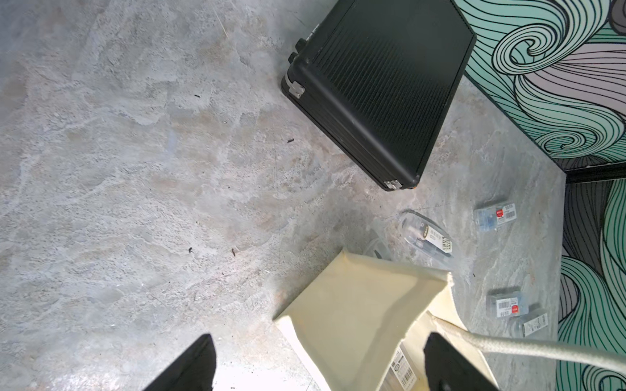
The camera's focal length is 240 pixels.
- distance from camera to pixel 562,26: 419 millimeters
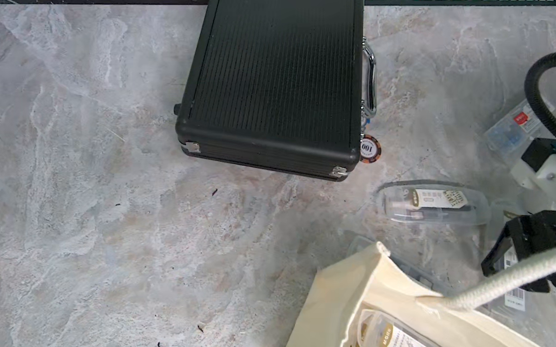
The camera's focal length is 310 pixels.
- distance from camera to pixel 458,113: 476 millimeters
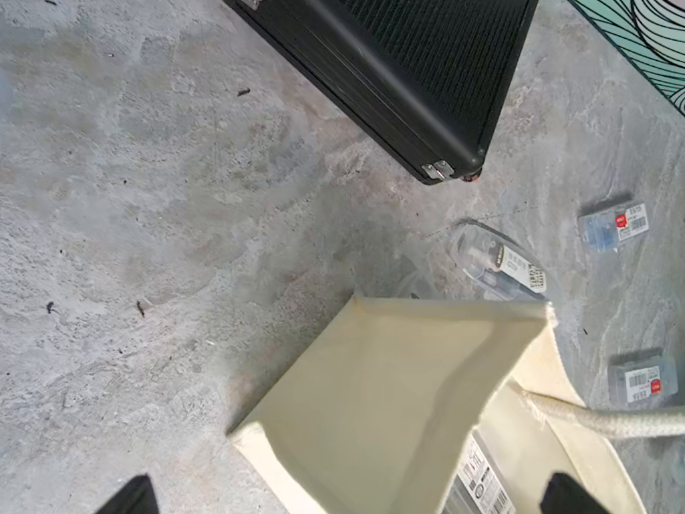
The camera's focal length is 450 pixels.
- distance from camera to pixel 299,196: 313 millimeters
